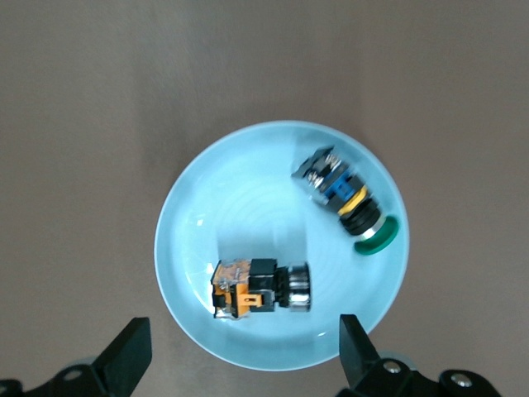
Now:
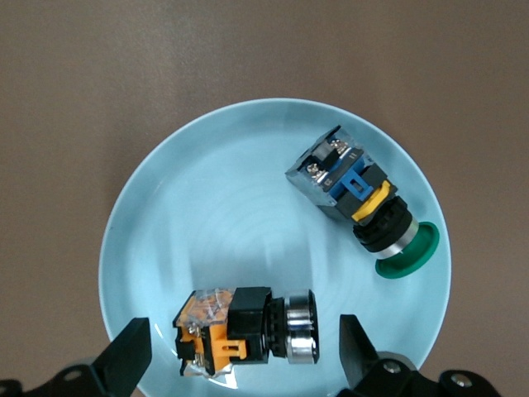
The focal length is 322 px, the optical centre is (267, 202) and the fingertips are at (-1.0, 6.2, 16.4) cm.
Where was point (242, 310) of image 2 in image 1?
[258, 274]
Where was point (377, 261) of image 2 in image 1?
[355, 243]
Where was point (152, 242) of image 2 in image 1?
[190, 224]
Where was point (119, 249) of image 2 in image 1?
[167, 230]
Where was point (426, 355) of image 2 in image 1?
[385, 312]
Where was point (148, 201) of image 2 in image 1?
[188, 194]
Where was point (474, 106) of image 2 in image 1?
[434, 128]
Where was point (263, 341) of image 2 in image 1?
[273, 295]
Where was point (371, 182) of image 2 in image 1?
[353, 187]
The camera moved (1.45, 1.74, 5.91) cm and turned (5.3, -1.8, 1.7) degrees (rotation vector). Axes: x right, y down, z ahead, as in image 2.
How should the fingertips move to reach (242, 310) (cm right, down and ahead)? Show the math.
Same point in image 1: (258, 274)
Lens distortion: small
With the camera's turn undone = (258, 274) rotated by (-5.3, 1.8, -1.7) degrees = (271, 306)
Shift in x = 271 - 242 = 29 px
Pixels from centre = 271 - 267 = 4 px
Depth = (focal length * move right - pixels from centre * move ahead) / shift = (322 * 1.45 - 4 * 5.91) / 29 = (466.9 - 23.64) / 29 = 443.26 / 29 = 15.3 cm
Right of the camera = (x - centre x) * depth / focal length = (242 - 267) * 15.3 / 322 = -1.2 cm
Down from the camera = (y - centre y) * depth / focal length = (310 - 202) * 15.3 / 322 = 5.1 cm
From the fingertips = (right, down, depth) - fingertips = (-1.2, 5.1, 15.3) - (-1.0, 6.2, 16.4) = (-0.2, -1.1, -1.1) cm
Would closing now pinch that exact spot? maybe
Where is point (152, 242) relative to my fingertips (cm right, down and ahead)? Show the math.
Same point in image 1: (190, 224)
Lens distortion: small
With the camera's turn undone = (190, 224) rotated by (-5.3, 1.8, -1.7) degrees = (201, 256)
Shift in x = 201 - 152 = 49 px
Pixels from centre = 201 - 267 = -66 px
Depth = (focal length * move right - pixels from centre * move ahead) / shift = (322 * 1.45 - (-66) * 5.91) / 49 = (466.9 - (-390.06)) / 49 = 856.96 / 49 = 17.5 cm
Right of the camera = (x - centre x) * depth / focal length = (152 - 267) * 17.5 / 322 = -6.2 cm
Down from the camera = (y - centre y) * depth / focal length = (242 - 202) * 17.5 / 322 = 2.2 cm
From the fingertips = (right, down, depth) - fingertips = (-6.2, 2.2, 17.5) - (-1.0, 6.2, 16.4) = (-5.2, -4.0, 1.1) cm
Would closing now pinch that exact spot? no
